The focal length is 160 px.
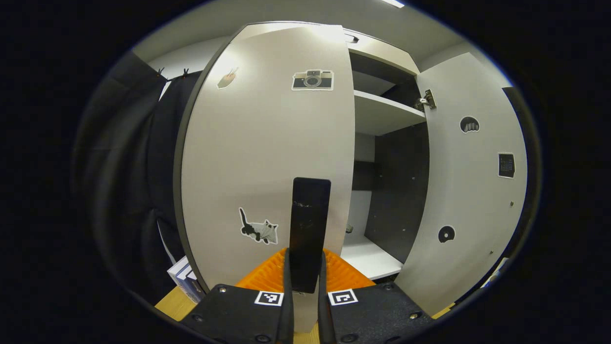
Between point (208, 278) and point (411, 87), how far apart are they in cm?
71.8

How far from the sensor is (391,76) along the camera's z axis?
0.33 metres

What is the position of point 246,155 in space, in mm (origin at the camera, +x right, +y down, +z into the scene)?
(-72, -23, 184)

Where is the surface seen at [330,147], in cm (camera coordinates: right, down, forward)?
(2.7, -3.0, 16.8)

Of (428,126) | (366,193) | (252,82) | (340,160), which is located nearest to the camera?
(340,160)

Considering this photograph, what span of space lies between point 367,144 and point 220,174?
52.7cm

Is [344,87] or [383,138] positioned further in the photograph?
[383,138]

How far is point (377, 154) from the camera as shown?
54.3 cm

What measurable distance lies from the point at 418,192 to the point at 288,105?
1.228ft

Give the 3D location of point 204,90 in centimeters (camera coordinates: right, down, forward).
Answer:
(-17.5, -16.3, 19.7)

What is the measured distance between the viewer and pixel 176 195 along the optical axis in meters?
0.19

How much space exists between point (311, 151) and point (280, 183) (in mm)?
53

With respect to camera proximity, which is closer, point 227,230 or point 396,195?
point 227,230

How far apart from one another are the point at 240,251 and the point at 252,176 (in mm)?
124

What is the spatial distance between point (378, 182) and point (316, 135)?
44.0 cm

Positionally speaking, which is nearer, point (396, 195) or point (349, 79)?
point (349, 79)

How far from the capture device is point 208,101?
0.20 meters

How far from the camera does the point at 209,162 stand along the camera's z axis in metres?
0.19

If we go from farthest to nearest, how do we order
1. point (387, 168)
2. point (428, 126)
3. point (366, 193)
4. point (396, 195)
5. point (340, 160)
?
point (366, 193)
point (387, 168)
point (396, 195)
point (428, 126)
point (340, 160)

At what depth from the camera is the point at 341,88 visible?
0.548 feet

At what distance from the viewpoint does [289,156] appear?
0.17 metres

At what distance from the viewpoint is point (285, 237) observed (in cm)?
17.2

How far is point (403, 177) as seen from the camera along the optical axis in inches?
15.43
